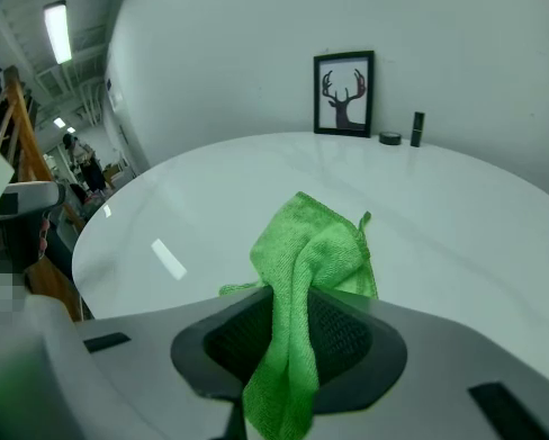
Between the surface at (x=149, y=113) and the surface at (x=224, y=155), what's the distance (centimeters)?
139.8
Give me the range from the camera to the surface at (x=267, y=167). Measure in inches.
12.6
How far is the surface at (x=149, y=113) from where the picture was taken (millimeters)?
1137
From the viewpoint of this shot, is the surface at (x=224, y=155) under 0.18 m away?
No
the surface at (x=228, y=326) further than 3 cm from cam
Yes
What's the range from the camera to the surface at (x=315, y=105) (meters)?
0.379
